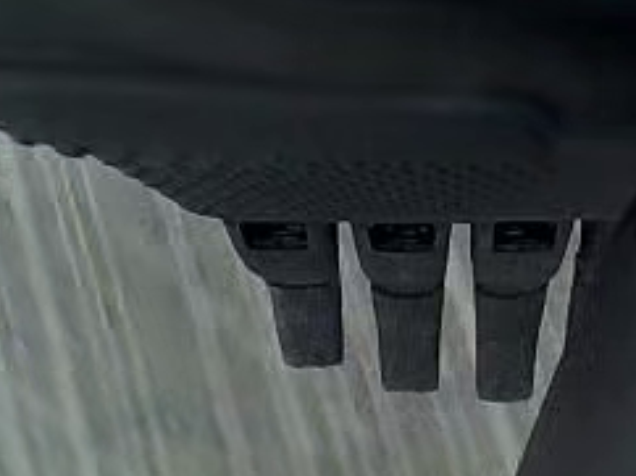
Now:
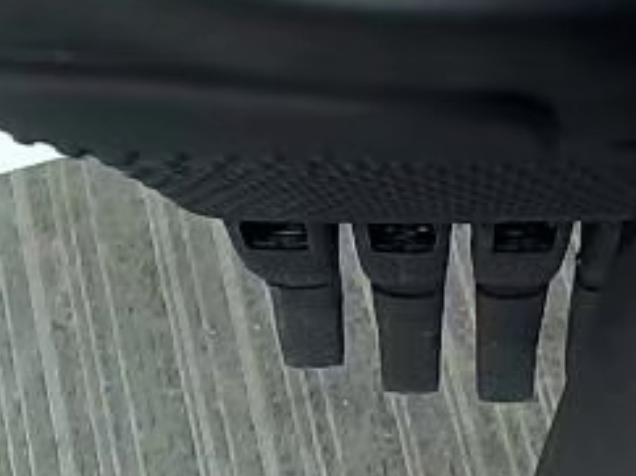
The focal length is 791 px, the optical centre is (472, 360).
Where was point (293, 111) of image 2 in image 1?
on the gripper
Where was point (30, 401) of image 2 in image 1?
out of view
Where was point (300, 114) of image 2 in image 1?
on the gripper
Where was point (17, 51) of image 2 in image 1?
on the gripper
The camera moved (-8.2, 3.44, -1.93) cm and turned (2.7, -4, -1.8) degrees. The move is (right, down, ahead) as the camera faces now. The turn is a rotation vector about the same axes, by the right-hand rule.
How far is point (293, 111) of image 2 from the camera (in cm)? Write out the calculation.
Same point in image 1: it moves with the camera, so can't triangulate
Depth by eye ≈ 5.7 cm
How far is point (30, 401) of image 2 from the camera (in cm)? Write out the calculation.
Same point in image 1: out of view, so can't triangulate
Depth by eye ≈ 62.3 cm
